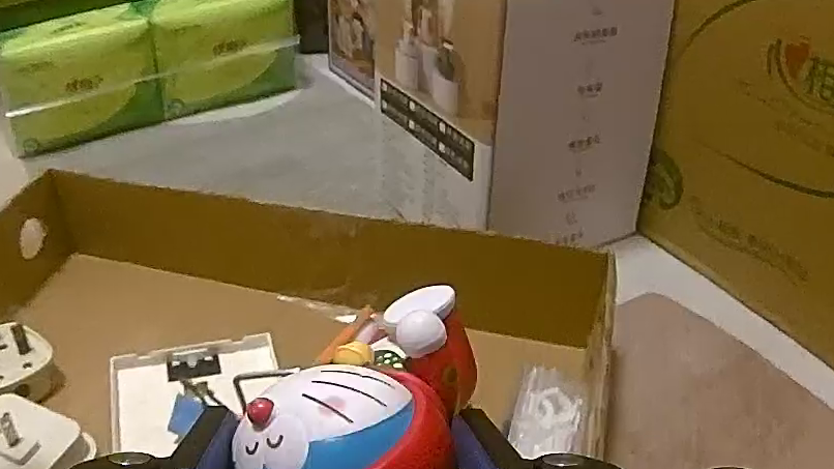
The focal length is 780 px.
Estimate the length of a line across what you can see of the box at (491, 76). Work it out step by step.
True span ≈ 17.7 cm
Edge pixels: (378, 59), (657, 103)
Apparent span = √((657 − 378)² + (103 − 59)²) = 282 px
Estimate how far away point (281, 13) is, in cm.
65.9
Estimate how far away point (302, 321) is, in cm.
43.1
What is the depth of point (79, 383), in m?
0.39
